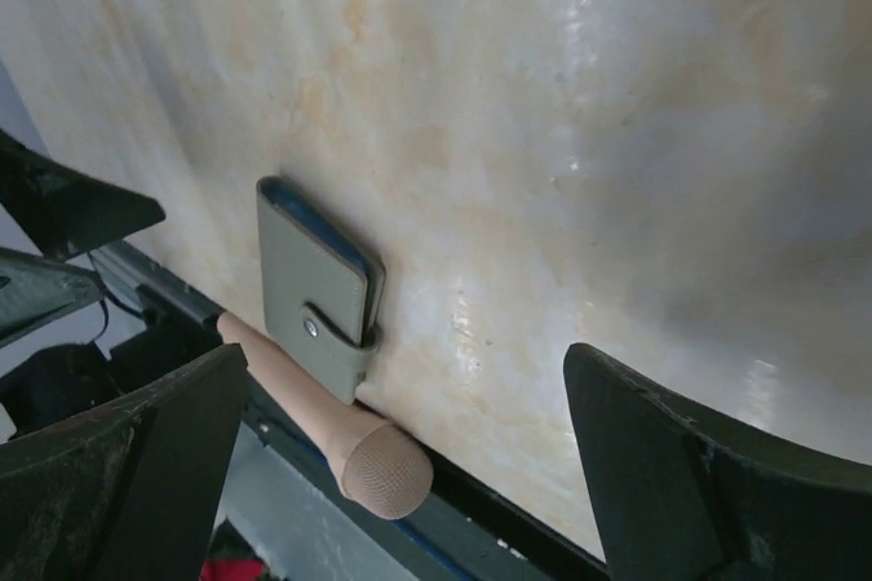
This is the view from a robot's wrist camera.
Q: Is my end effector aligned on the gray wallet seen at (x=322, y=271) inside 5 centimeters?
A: No.
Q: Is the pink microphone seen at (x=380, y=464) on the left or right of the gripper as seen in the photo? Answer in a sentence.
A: Measured against the claw, the pink microphone seen at (x=380, y=464) lies left.
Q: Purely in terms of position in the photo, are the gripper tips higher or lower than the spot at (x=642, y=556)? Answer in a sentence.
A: In the photo, the gripper tips appear higher than the spot at (x=642, y=556).
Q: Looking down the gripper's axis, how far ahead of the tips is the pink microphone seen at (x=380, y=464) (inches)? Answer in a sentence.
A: Measured along the approach axis, the fingertips are short of the pink microphone seen at (x=380, y=464) by 1.2 inches.
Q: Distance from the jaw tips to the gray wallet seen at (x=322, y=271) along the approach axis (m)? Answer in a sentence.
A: The fingertips would draw level with the gray wallet seen at (x=322, y=271) after a forward move of 0.079 meters.
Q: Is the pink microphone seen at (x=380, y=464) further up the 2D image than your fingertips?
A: No.
